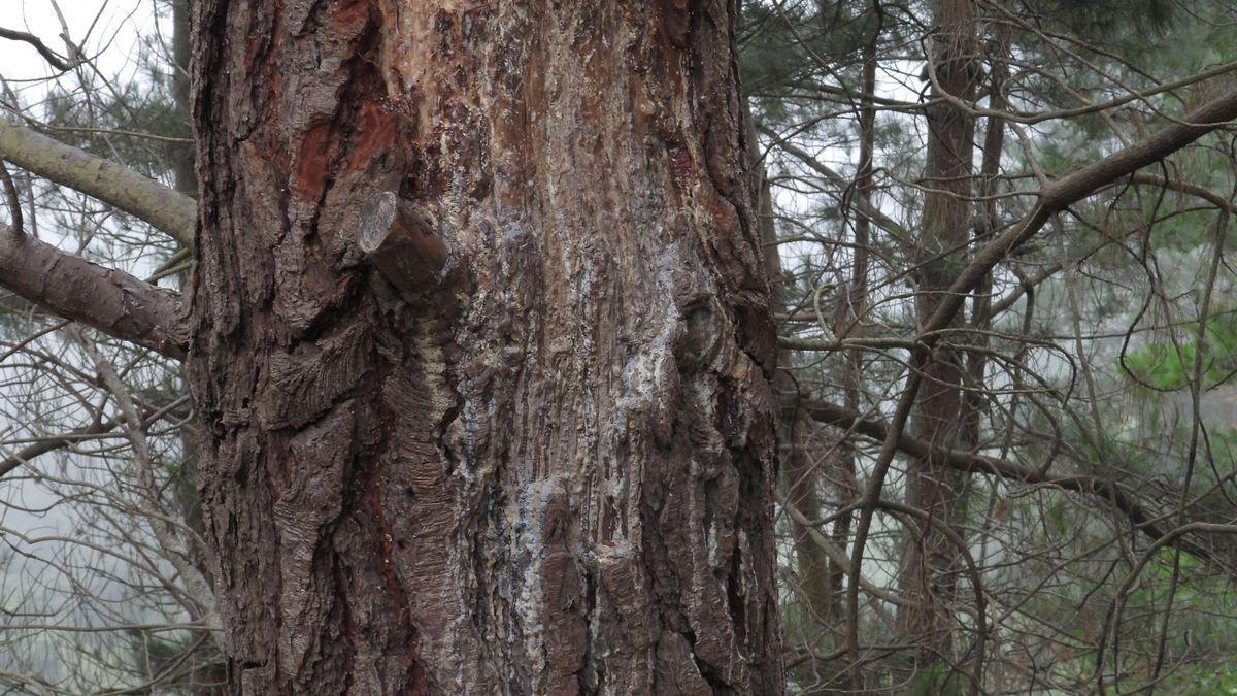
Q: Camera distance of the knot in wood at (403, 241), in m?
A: 1.30 m, roughly.
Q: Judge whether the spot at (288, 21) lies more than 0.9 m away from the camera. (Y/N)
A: Y
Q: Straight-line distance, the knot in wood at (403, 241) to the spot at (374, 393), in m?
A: 0.17 m
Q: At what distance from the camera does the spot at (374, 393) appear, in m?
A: About 1.40 m from the camera.
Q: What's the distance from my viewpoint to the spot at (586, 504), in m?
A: It's 1.37 m away.
